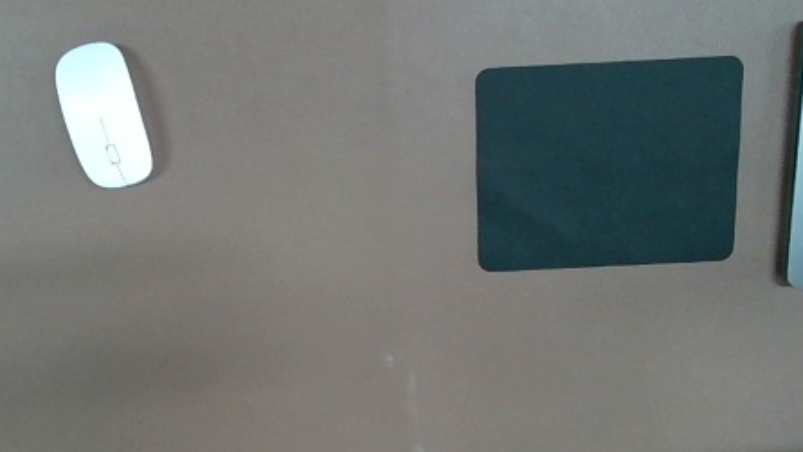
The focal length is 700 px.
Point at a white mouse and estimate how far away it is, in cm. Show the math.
Position in the image: (94, 81)
Endpoints: (82, 45), (122, 185)
Apparent size = sqrt((122 - 82)^2 + (185 - 45)^2) = 146 px
Actual size ≈ 11.2 cm
Depth = focal length * actual size / apparent size = 700 * 11.2 / 146 = 53.7 cm
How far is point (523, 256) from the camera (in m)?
0.565
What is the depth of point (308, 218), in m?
0.563
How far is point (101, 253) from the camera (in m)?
0.573
